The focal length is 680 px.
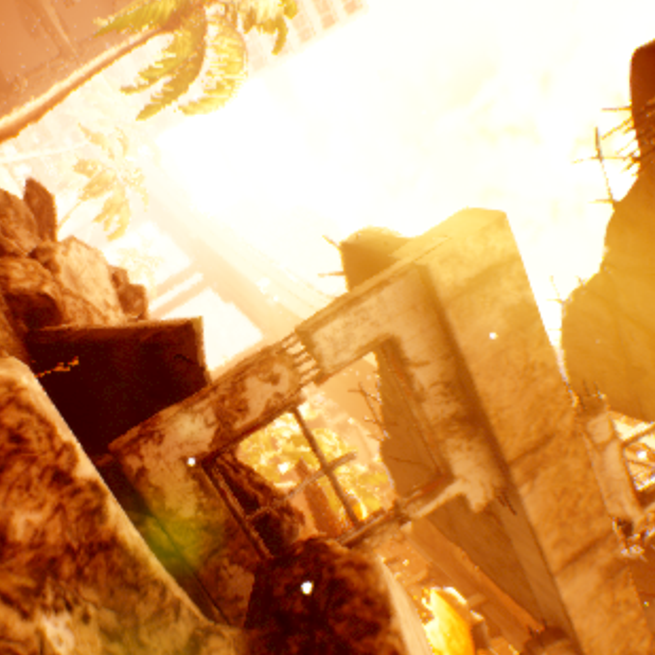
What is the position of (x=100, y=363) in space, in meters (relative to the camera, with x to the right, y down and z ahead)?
(-2.35, 0.38, 6.65)

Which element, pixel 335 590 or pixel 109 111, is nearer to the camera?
pixel 335 590

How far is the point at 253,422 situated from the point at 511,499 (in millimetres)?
2380

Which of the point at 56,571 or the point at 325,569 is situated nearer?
the point at 56,571

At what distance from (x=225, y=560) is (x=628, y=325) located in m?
6.30

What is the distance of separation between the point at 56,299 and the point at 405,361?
501 centimetres

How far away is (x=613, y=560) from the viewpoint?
20.7ft

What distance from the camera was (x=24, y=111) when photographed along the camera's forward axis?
16.3 m

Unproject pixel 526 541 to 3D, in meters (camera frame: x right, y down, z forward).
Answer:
(1.59, 1.81, 6.02)

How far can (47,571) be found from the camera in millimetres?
2871

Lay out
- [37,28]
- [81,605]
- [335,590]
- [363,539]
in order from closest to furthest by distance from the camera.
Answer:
[81,605], [335,590], [363,539], [37,28]

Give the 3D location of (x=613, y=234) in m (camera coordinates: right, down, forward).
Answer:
(3.07, -1.01, 8.42)

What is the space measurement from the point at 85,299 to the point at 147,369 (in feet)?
11.9

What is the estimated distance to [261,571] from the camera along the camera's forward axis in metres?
4.13

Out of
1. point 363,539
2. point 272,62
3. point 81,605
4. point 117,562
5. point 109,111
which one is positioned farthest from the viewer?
point 272,62

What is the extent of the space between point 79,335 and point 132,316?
432 centimetres

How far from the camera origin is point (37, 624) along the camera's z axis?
2649mm

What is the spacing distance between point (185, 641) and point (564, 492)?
3.58 m

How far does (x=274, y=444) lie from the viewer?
74.8 m

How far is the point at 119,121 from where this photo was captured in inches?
2042

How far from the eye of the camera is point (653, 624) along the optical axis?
7271 millimetres

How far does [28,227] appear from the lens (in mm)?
12890

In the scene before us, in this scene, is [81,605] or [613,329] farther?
[613,329]
